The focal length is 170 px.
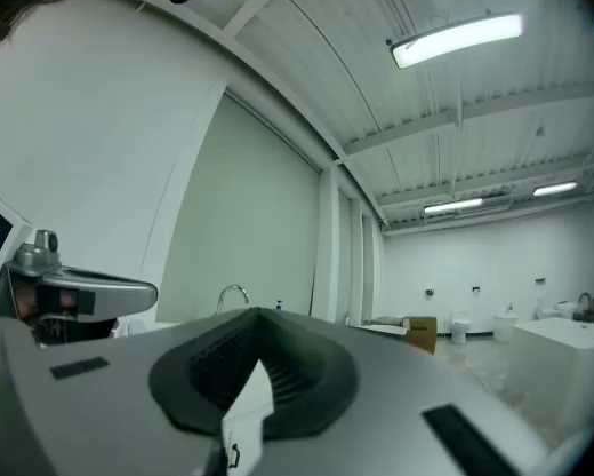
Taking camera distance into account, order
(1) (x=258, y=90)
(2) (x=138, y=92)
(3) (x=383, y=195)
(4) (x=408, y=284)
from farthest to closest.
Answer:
(4) (x=408, y=284) > (3) (x=383, y=195) > (1) (x=258, y=90) > (2) (x=138, y=92)

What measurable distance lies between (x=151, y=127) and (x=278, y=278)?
1349mm

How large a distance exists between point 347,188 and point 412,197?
138.6 centimetres

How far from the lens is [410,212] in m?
3.676

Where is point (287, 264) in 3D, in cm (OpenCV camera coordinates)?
(-8.4, 24.0, 153.0)

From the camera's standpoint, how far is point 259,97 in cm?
118.2

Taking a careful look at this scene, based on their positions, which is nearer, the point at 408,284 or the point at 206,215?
the point at 206,215

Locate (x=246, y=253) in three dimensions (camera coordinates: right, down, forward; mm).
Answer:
(-353, 111, 1170)

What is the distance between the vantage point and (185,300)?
2.638 ft

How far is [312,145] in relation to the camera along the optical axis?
174.7 cm

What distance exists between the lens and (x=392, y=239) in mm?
4140

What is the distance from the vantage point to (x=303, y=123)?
1.611 m

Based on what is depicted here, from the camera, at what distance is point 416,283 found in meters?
3.616

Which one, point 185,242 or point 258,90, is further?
point 258,90

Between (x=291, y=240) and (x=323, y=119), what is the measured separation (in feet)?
4.610

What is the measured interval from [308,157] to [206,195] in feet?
4.542

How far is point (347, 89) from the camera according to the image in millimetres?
1342

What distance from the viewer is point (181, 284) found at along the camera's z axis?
791 mm

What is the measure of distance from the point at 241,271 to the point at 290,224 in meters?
0.665

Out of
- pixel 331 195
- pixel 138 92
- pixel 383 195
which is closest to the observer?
pixel 138 92

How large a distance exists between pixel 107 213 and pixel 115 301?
0.734 m

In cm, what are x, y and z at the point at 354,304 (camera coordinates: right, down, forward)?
(85.5, 97.2, 245.4)
